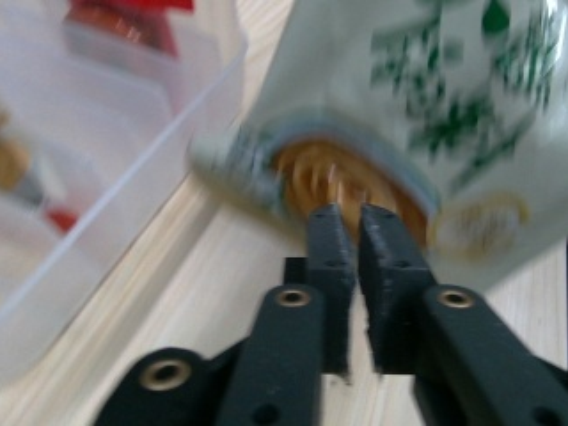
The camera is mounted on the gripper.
depth at the surface at 224,299 (mm):
197
the surface at 435,389–the surface at 350,288 distance (mm):
24
camera depth of the surface at 348,181 (mm):
115
